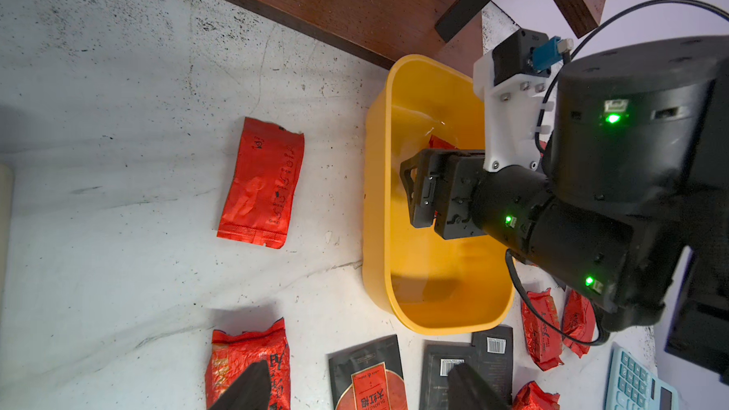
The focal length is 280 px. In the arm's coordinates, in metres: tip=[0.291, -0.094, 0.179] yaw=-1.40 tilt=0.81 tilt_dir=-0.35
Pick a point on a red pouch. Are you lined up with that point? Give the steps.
Red pouch: pixel (256, 211)
Where the gripper would land if it went straight down: (278, 326)
Gap right in the picture ≈ -0.023 m
Gap up in the picture ≈ 0.087 m
Picture right, in the arm's axes = (cos(yaw), sin(yaw)) = (cos(-1.40), sin(-1.40)) = (0.170, -0.985)
Picture up, in the arm's axes = (-sin(yaw), cos(yaw)) = (0.985, 0.170)
Move = gap right × picture right + gap up × picture up = -0.023 × (0.170, -0.985) + 0.087 × (0.985, 0.170) = (0.082, 0.037) m
New position = tip + move = (0.291, -0.094) + (0.082, 0.037) = (0.373, -0.057) m
Length of the move = √(0.082² + 0.037²) = 0.090 m
Lined up (within 0.02 m)? 0.090 ≥ 0.02, so no
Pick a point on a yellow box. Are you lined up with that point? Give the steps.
Yellow box: pixel (441, 282)
Where the gripper would land if it went straight down: (278, 326)
Gap right in the picture ≈ 0.187 m
Gap up in the picture ≈ 0.032 m
Picture right, in the arm's axes = (cos(yaw), sin(yaw)) = (cos(-1.40), sin(-1.40)) = (0.170, -0.985)
Picture up, in the arm's axes = (-sin(yaw), cos(yaw)) = (0.985, 0.170)
Move = gap right × picture right + gap up × picture up = 0.187 × (0.170, -0.985) + 0.032 × (0.985, 0.170) = (0.063, -0.179) m
New position = tip + move = (0.291, -0.094) + (0.063, -0.179) = (0.354, -0.273) m
Length of the move = √(0.063² + (-0.179)²) = 0.190 m
Lined up (within 0.02 m)? 0.190 ≥ 0.02, so no
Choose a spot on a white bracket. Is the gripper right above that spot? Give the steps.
White bracket: pixel (512, 100)
Where the gripper would land if it went straight down: (278, 326)
Gap right in the picture ≈ 0.138 m
Gap up in the picture ≈ 0.157 m
Picture right, in the arm's axes = (cos(yaw), sin(yaw)) = (cos(-1.40), sin(-1.40)) = (0.170, -0.985)
Picture up, in the arm's axes = (-sin(yaw), cos(yaw)) = (0.985, 0.170)
Move = gap right × picture right + gap up × picture up = 0.138 × (0.170, -0.985) + 0.157 × (0.985, 0.170) = (0.178, -0.109) m
New position = tip + move = (0.291, -0.094) + (0.178, -0.109) = (0.469, -0.203) m
Length of the move = √(0.178² + (-0.109)²) = 0.209 m
Lined up (within 0.02 m)? 0.209 ≥ 0.02, so no
